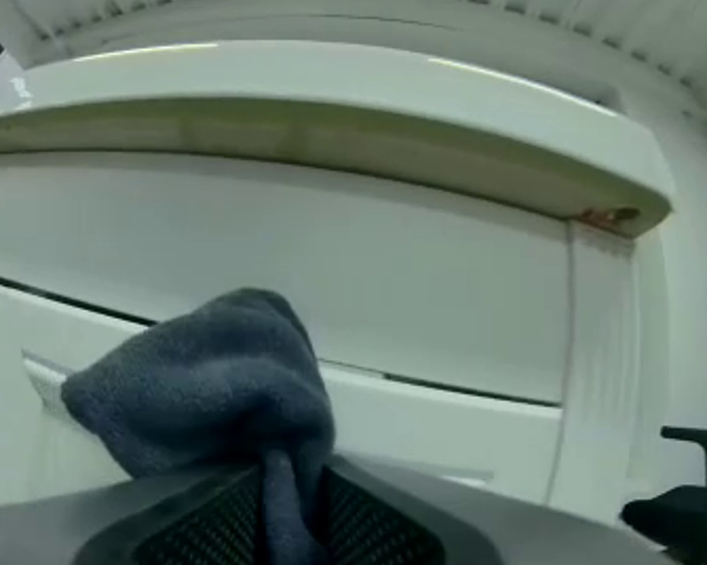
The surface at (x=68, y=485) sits 92 mm from the camera.
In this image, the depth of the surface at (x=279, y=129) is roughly 131 mm.
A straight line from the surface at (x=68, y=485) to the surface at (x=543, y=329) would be 226 mm long.
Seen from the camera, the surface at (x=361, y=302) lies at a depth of 128 mm.
